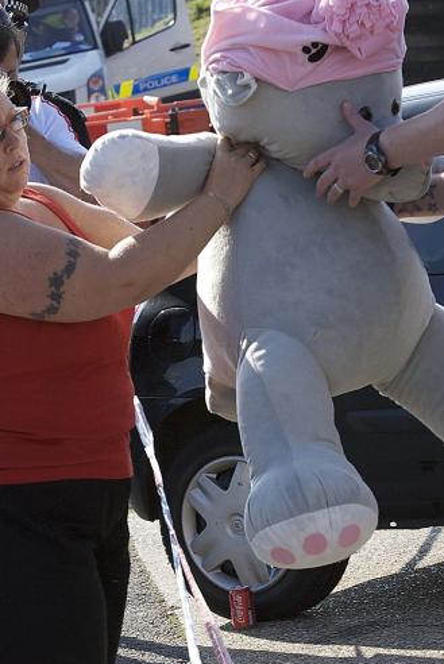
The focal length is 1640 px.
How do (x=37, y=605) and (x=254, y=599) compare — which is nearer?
(x=37, y=605)

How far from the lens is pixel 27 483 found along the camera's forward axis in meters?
3.58

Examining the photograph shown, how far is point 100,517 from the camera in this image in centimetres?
370

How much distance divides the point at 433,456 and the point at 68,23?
13.6 m

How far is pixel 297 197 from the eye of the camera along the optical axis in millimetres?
3584

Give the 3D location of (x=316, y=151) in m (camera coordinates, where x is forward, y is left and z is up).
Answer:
(3.58, -0.21, 0.39)

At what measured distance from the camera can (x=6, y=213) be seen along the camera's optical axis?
3.56 m

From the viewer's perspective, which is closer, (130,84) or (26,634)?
(26,634)

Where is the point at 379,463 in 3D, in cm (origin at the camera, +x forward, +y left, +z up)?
(601, -58, -48)

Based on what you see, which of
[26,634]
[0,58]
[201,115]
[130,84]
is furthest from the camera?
[130,84]

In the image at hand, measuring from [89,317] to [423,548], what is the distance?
388 centimetres

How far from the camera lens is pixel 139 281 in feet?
11.6

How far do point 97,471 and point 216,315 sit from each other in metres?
0.44

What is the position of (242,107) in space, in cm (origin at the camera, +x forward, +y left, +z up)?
(357, -4, 49)

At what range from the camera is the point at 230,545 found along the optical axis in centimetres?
617

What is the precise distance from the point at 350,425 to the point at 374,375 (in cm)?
236

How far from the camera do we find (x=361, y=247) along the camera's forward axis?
3.60 m

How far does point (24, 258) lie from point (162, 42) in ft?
54.4

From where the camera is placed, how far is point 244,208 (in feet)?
11.9

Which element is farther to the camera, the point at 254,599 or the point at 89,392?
the point at 254,599

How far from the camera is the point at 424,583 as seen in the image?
21.6ft

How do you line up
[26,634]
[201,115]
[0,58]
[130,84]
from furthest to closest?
[130,84] > [201,115] > [0,58] > [26,634]

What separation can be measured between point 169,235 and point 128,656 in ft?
9.45
